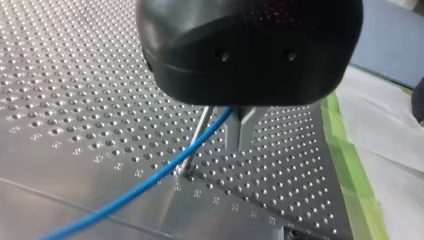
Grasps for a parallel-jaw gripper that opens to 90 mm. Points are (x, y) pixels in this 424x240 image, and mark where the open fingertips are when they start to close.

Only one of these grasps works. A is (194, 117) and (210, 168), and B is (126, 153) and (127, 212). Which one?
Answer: A

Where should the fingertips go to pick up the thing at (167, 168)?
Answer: [[190, 112], [206, 174]]

